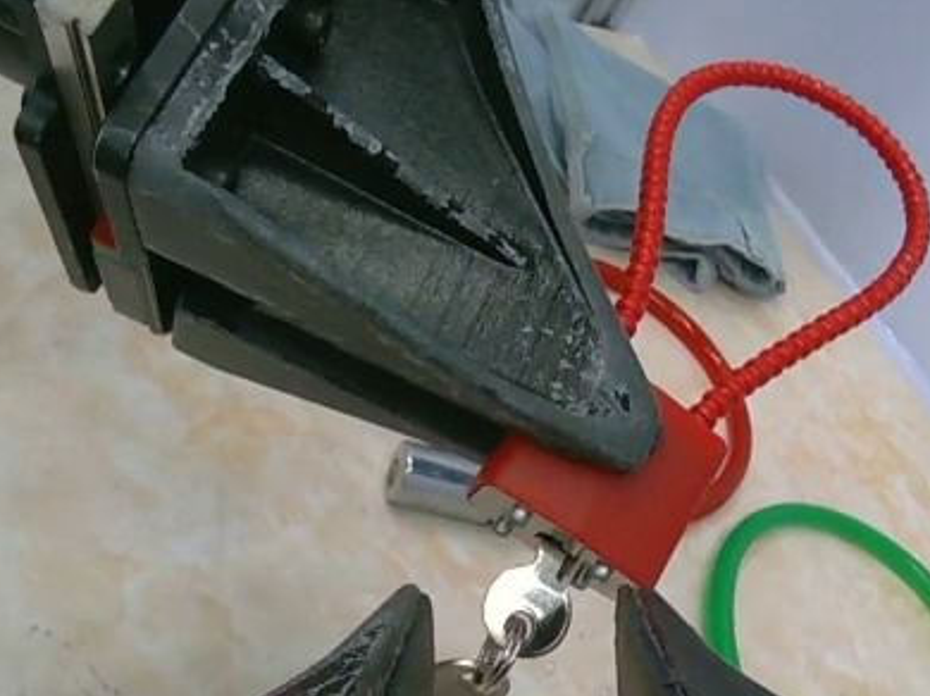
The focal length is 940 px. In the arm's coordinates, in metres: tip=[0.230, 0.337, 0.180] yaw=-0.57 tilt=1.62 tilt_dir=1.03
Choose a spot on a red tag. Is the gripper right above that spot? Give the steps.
Red tag: pixel (625, 523)
Going straight down, the gripper lands at: (529, 608)
Offset right in the image ≈ 0.008 m
Offset up in the image ≈ 0.009 m
Image right, in the arm's axes = (cos(yaw), sin(yaw)) = (cos(-0.57), sin(-0.57)) = (0.842, -0.540)
Image up, in the arm's axes = (-sin(yaw), cos(yaw)) = (0.540, 0.842)
Move = offset right × image right + offset up × image up = 0.008 × (0.842, -0.540) + 0.009 × (0.540, 0.842) = (0.012, 0.003) m
Goal = tip + move = (0.230, 0.337) + (0.012, 0.003) = (0.242, 0.340) m
Length of the move = √(0.012² + 0.003²) = 0.012 m
Lined up (within 0.02 m)? 0.012 < 0.02, so yes
